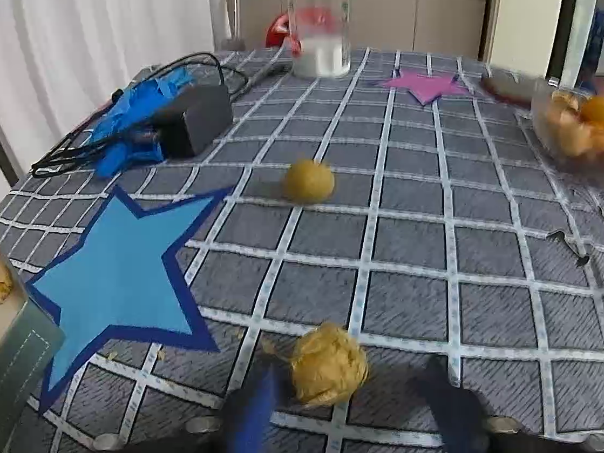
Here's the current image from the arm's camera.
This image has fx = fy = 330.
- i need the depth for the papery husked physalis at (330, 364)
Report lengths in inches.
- 4.2 inches.
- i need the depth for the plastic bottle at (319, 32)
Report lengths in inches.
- 11.3 inches.
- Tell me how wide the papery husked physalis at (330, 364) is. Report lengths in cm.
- 2.7 centimetres.
